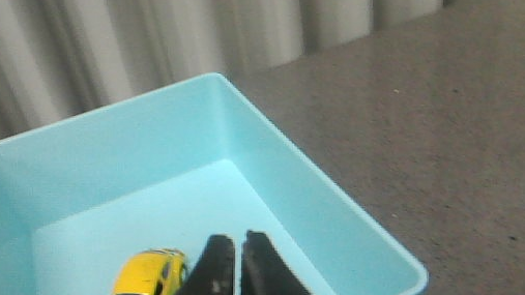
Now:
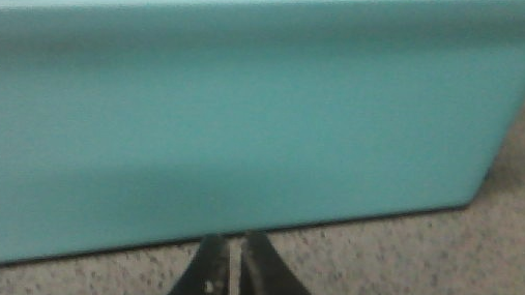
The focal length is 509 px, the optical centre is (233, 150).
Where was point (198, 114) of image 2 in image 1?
out of view
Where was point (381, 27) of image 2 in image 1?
out of view
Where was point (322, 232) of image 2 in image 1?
out of view
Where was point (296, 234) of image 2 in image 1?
out of view
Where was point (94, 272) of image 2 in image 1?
out of view
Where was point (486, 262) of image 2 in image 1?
out of view
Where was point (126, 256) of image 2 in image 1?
out of view
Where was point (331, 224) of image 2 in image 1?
out of view
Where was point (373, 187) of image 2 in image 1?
out of view
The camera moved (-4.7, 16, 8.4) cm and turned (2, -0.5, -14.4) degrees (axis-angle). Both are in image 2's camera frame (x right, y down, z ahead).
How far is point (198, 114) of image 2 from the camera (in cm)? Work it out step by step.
Same point in image 1: out of view, so can't triangulate
Estimated depth ≈ 16.5 cm
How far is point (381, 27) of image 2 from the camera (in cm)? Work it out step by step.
Same point in image 1: out of view, so can't triangulate
Estimated depth ≈ 16.2 cm
